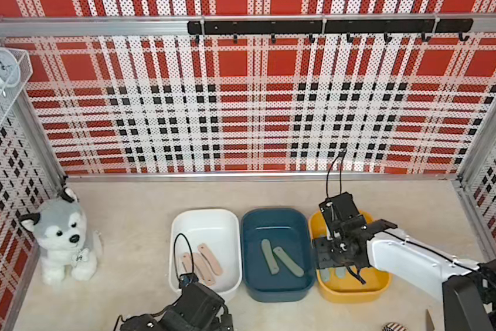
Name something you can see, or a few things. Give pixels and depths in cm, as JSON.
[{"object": "olive knife", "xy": [298, 270], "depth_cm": 103.0}, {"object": "olive knife", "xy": [266, 246], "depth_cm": 107.6}]
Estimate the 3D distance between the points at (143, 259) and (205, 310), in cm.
46.8
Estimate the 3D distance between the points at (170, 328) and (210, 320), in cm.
6.3
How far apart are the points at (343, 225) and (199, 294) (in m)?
0.297
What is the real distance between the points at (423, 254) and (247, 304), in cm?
47.6
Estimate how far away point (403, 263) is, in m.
0.634
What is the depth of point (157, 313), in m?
0.658
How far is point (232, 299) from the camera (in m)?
0.978
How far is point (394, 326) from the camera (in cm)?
91.2
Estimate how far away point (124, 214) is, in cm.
117.1
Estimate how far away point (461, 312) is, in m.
0.513
